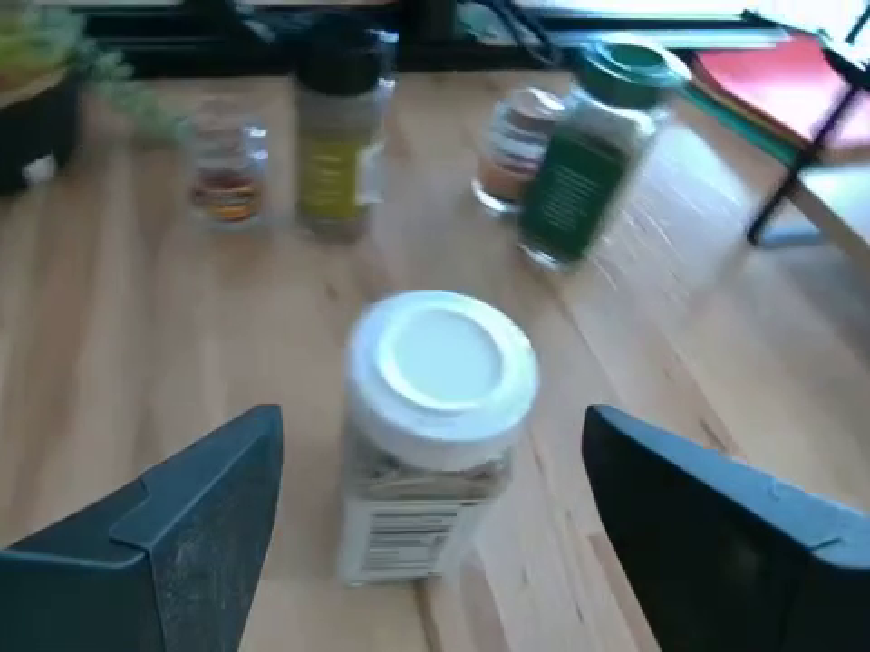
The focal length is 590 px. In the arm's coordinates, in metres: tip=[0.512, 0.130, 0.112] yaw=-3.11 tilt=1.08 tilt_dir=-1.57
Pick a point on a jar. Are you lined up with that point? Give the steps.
Jar: at (434, 426)
Going straight down, the gripper lands at: (388, 617)
Offset right in the image ≈ 0.002 m
Offset up in the image ≈ 0.011 m
Image right, in the arm's axes = (cos(yaw), sin(yaw)) = (cos(-3.11), sin(-3.11)) = (-1.000, -0.032)
Image up, in the arm's axes = (-sin(yaw), cos(yaw)) = (0.032, -1.000)
Move = offset right × image right + offset up × image up = 0.002 × (-1.000, -0.032) + 0.011 × (0.032, -1.000) = (-0.002, -0.011) m
Target = tip + move = (0.512, 0.130) + (-0.002, -0.011) = (0.510, 0.119) m
Distance to move = √((-0.002)² + (-0.011)²) = 0.011 m
Lined up (within 0.02 m)? 0.011 < 0.02, so yes
